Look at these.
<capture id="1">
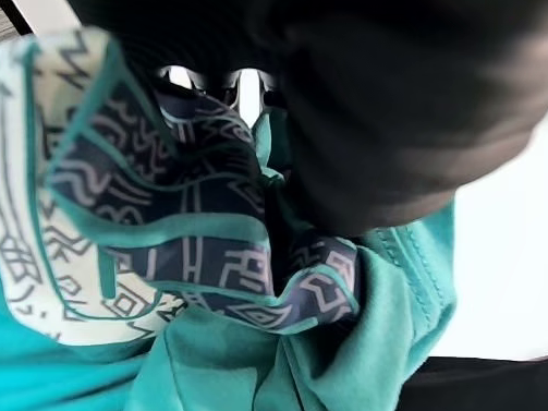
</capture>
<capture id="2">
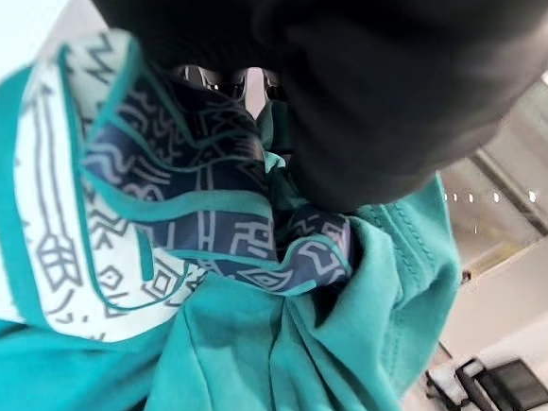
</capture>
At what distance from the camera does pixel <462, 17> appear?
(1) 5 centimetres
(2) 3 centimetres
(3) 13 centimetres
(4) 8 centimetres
(1) 5 centimetres

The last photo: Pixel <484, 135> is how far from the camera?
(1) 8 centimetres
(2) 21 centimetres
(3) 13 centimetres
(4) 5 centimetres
(1) 8 centimetres

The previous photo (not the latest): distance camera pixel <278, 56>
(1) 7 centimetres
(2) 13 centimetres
(1) 7 centimetres

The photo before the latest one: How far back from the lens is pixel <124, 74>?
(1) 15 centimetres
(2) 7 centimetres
(2) 7 centimetres

